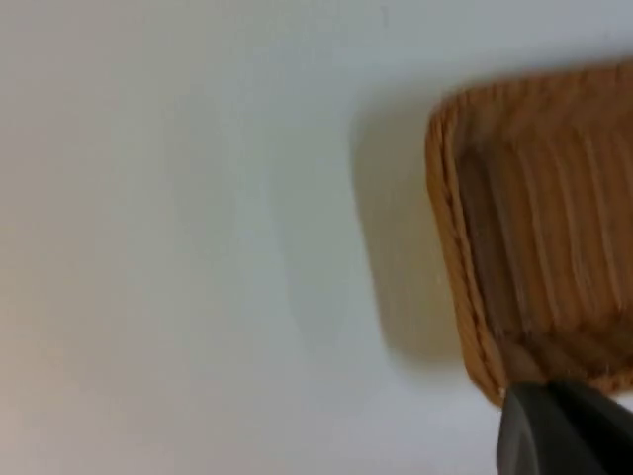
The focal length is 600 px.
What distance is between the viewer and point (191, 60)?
0.400 m

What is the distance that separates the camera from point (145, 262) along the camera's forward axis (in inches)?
15.03

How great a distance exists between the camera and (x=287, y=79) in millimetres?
408

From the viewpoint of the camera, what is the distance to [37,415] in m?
0.364

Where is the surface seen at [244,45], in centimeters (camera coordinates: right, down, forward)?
(-5.0, -13.6, 40.7)

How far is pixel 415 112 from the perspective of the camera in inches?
16.37

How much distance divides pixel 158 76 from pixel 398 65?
0.525 ft

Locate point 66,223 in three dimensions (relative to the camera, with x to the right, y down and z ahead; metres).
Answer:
(-0.157, -0.016, 0.378)

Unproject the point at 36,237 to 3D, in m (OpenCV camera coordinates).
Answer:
(-0.174, -0.007, 0.375)

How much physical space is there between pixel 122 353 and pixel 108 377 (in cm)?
1.6

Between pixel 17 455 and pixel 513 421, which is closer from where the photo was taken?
pixel 513 421

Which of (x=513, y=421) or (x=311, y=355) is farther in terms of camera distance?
(x=311, y=355)

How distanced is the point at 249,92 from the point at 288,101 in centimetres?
2.6

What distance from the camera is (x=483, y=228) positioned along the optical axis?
0.407 metres

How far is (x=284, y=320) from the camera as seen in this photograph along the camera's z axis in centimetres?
39.2

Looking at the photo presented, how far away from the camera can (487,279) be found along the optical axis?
40.5cm

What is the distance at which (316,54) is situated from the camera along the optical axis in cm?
41.2

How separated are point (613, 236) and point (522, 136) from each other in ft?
0.306

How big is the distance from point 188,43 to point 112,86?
5.7 cm

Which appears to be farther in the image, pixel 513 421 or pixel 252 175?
pixel 252 175

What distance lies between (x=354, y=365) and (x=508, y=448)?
282 millimetres
